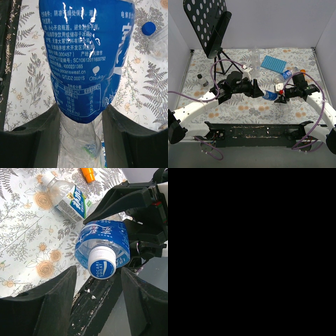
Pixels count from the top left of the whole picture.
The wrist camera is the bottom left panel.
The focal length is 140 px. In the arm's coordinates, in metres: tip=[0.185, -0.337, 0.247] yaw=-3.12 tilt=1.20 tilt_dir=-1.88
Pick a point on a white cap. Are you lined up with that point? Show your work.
White cap: at (101, 267)
Going straight down, the gripper lands at: (98, 269)
Error right in the image ≈ -0.004 m
Error up in the image ≈ 0.001 m
Image right, in the arm's axes = (cos(yaw), sin(yaw)) = (cos(-3.12), sin(-3.12)) = (-1.000, -0.022)
Image up, in the arm's axes = (-sin(yaw), cos(yaw)) = (0.022, -1.000)
Move = error right · image right + error up · image up = -0.004 · (-1.000, -0.022) + 0.001 · (0.022, -1.000) = (0.004, -0.001) m
New position = tip + move = (0.185, -0.337) + (0.004, -0.001) = (0.189, -0.338) m
Distance to move = √(0.004² + (-0.001)²) = 0.004 m
Lined up (within 0.02 m)? 0.004 < 0.02, so yes
